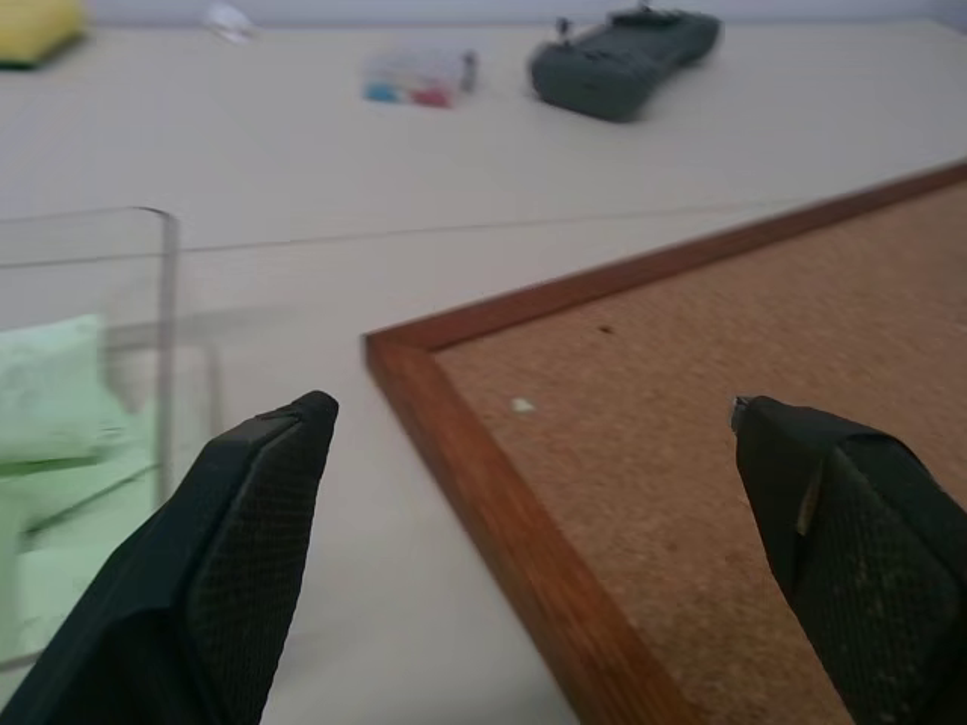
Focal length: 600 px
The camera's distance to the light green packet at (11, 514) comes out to 17 centimeters.
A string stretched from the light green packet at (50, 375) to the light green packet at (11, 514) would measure 5 centimeters.
